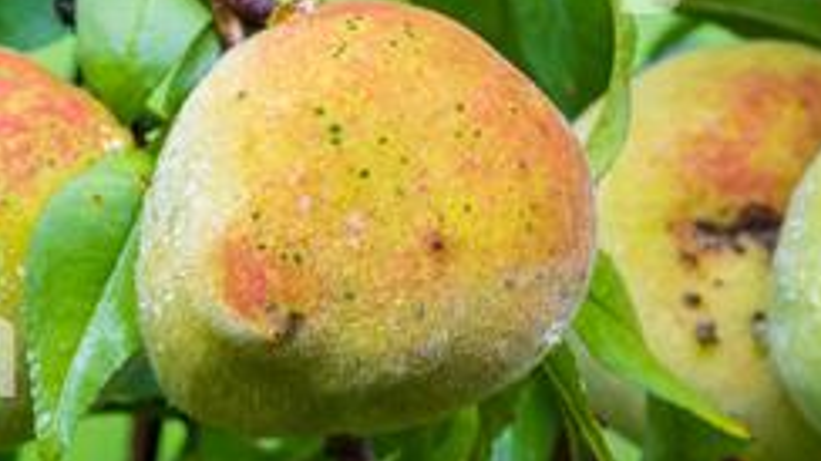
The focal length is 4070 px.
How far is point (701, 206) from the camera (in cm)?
61.9
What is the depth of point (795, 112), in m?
0.63
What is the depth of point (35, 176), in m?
0.54
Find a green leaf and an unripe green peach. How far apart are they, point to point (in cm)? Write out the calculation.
Green leaf: pixel (82, 294), depth ~ 53.2 cm
Unripe green peach: pixel (361, 227), depth ~ 50.6 cm
Offset in the image plane ~ 3.9 cm
Depth offset = 53.2 - 50.6 = 2.6 cm
Straight-line distance = sqrt(offset in the image plane**2 + depth offset**2) = sqrt(3.9**2 + 2.6**2) = 4.7 cm
